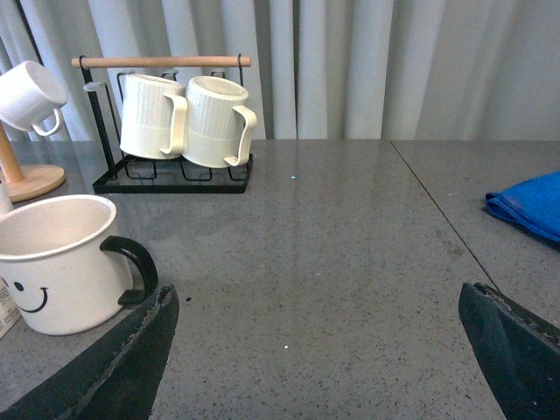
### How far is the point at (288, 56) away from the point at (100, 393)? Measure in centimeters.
64.1

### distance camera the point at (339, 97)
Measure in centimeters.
68.2

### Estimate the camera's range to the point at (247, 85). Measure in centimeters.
64.3

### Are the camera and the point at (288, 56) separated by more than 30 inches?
No

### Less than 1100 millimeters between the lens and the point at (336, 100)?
Yes

